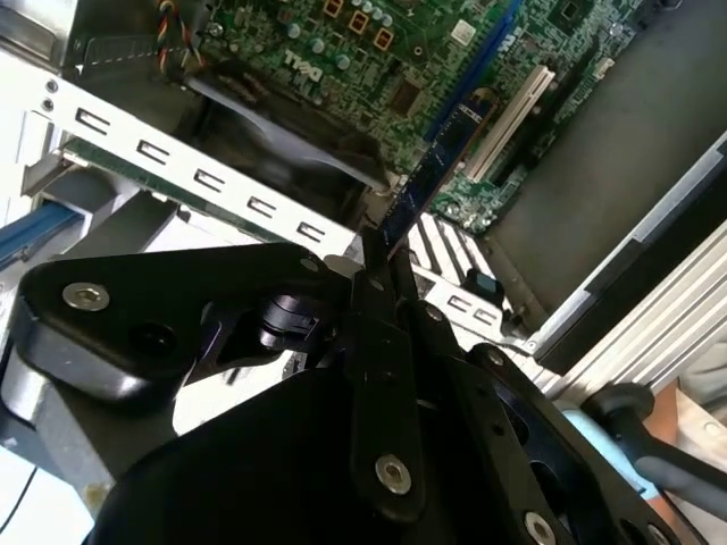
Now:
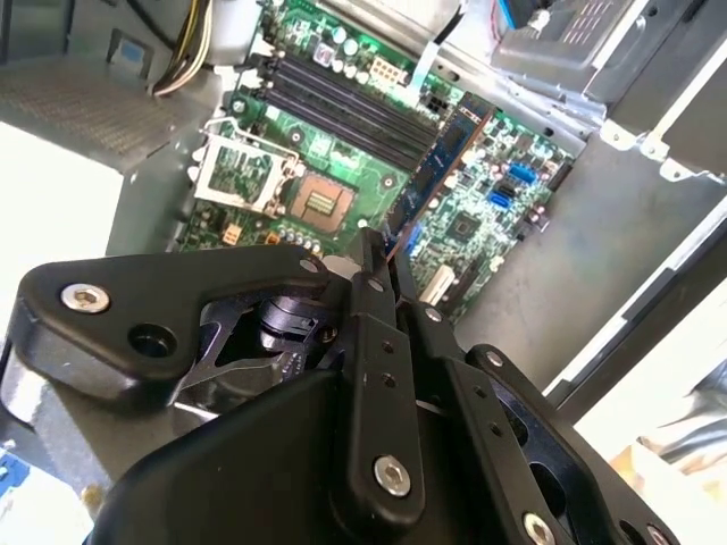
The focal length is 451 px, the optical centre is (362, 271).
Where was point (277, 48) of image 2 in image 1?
out of view
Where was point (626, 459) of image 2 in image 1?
[670, 400]
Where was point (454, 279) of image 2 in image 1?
[551, 83]
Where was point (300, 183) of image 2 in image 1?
out of view
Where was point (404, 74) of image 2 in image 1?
out of view
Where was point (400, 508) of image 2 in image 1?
on the gripper
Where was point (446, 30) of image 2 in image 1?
out of view
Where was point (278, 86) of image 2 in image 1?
out of view
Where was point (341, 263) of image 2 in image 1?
moved
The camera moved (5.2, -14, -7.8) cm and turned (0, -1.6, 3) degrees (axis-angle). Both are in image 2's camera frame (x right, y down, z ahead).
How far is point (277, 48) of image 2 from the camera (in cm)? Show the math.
In image 1: out of view, so can't triangulate
Estimated depth ≈ 29.0 cm
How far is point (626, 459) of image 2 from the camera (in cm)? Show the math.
In image 1: (670, 400)
Lens distortion: small
Corrected for the turn = (670, 400) rotated by (0, 1.6, -3) degrees = (695, 386)
Parallax in y = 386 − 459 = -73 px
Pixels from centre = 386 − 271 = 115 px
Depth = (focal length × move down − pixels from centre × move ahead) ÷ parallax = (451 × (-14) − 115 × (-7.8)) ÷ (-73) = (-6314 − (-897)) ÷ (-73) = -5417 ÷ (-73) = 74.2 cm
